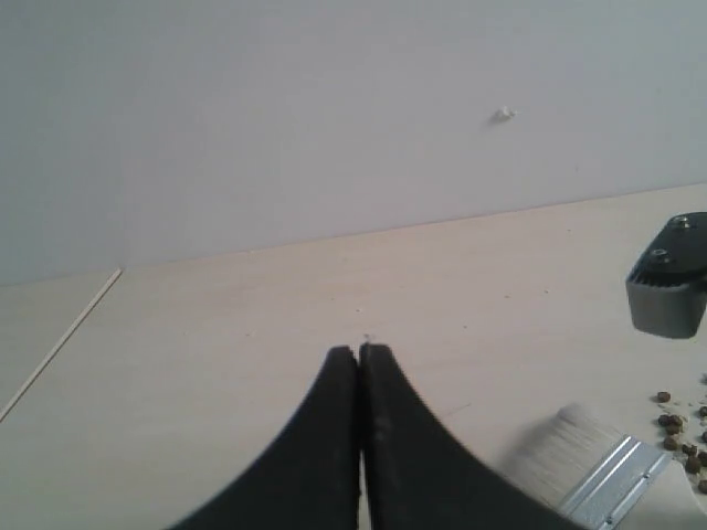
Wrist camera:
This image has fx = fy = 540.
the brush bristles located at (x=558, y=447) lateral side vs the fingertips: right
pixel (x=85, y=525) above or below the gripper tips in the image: below
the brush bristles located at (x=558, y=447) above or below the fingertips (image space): below
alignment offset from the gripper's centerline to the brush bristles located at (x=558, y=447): right by 13.1 centimeters, down by 17.7 centimeters
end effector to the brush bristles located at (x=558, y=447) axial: 18.2 centimeters
